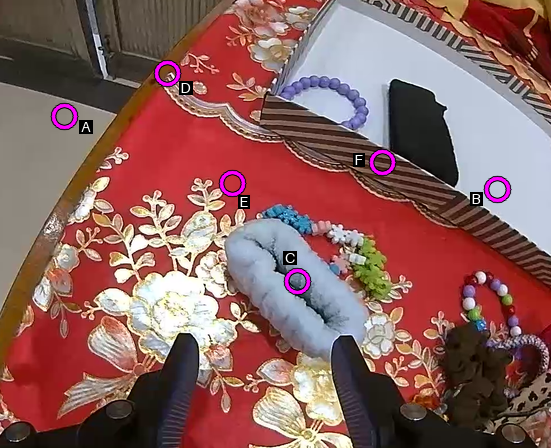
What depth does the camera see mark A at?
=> 113.8 cm
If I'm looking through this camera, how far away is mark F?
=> 22.9 cm
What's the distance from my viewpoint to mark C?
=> 16.7 cm
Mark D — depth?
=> 24.0 cm
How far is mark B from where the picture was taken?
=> 27.9 cm
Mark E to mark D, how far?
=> 10.3 cm
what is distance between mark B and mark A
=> 138.0 cm
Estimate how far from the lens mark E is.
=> 22.9 cm
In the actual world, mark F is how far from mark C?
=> 11.2 cm
